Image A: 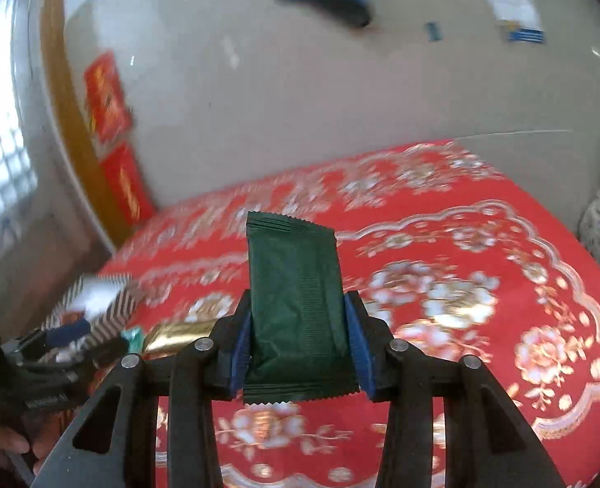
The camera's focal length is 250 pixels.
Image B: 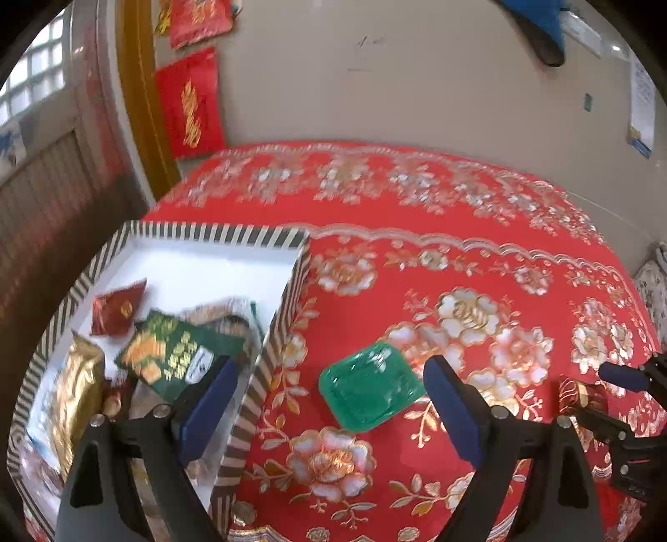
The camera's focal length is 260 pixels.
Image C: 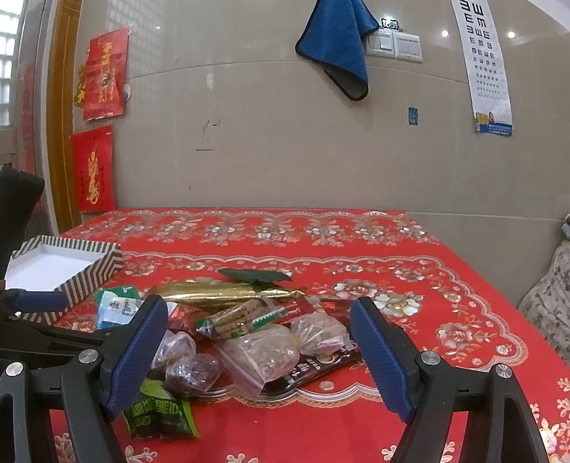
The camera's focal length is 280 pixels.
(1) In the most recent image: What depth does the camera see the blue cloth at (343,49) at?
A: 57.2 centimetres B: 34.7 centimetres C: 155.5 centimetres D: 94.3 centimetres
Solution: A
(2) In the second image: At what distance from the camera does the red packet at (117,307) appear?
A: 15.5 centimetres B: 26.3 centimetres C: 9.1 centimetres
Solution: A
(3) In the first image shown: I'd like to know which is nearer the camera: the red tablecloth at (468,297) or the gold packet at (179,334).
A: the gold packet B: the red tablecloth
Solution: B
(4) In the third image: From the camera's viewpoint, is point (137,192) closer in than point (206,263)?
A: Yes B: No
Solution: B
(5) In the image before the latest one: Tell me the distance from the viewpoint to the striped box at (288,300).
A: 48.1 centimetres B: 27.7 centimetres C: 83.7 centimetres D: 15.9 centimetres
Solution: D
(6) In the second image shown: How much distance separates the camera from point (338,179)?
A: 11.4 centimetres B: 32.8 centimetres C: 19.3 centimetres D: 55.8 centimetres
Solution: B
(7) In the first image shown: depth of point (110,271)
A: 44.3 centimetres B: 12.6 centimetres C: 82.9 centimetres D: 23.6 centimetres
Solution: A
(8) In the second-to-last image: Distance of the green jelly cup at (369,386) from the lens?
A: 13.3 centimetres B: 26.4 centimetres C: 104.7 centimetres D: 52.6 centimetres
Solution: A
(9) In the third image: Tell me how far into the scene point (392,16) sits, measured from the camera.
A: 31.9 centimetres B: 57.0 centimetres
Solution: B
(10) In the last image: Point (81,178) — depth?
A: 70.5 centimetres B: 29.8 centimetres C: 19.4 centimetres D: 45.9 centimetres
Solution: A
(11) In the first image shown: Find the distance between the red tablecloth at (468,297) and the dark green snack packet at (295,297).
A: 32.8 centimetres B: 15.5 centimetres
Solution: B
